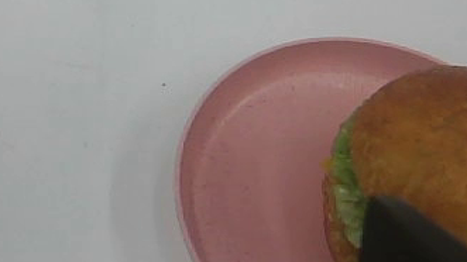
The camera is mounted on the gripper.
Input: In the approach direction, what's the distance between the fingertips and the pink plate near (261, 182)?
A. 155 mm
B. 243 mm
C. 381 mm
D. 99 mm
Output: B.
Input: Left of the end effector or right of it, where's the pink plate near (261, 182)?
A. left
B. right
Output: B.
